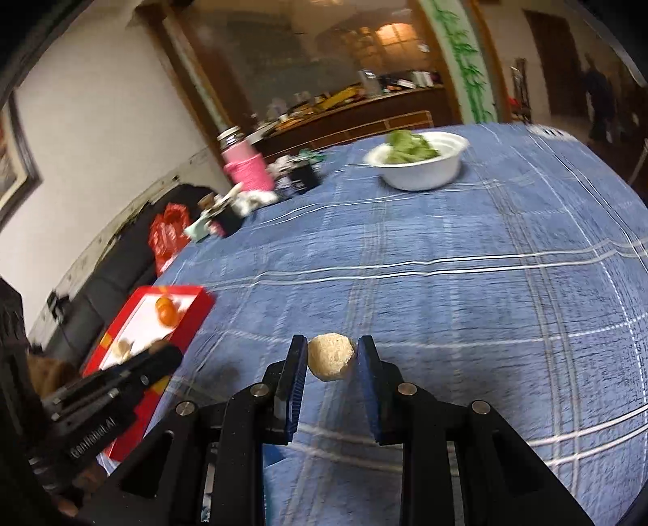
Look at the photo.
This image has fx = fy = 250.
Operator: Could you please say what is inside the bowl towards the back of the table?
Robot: Green leafy vegetables
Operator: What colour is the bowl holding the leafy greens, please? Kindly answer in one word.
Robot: White
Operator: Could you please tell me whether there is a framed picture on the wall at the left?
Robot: Yes, there is.
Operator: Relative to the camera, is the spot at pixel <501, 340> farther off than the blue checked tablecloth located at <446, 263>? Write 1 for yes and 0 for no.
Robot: 0
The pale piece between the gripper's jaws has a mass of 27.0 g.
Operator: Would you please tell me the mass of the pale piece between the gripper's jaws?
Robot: 27.0 g
